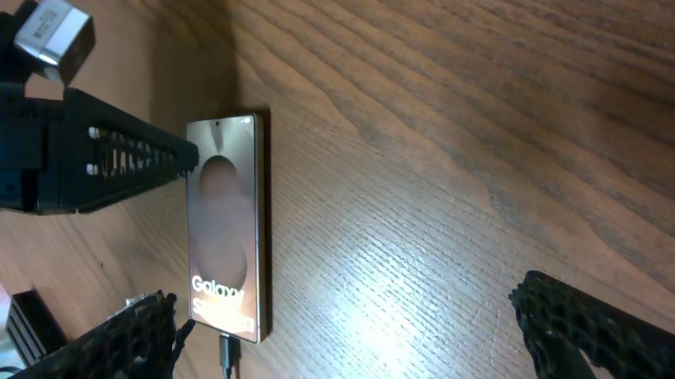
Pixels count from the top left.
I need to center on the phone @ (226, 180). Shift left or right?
In this image, the phone sits on the gripper's left.
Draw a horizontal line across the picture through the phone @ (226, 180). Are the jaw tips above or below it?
In the picture, the jaw tips are below the phone @ (226, 180).
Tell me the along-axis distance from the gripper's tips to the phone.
The approach-axis offset between the TCP and the phone is 15 cm.
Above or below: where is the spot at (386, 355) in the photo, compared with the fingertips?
The spot at (386, 355) appears below the fingertips in the photo.
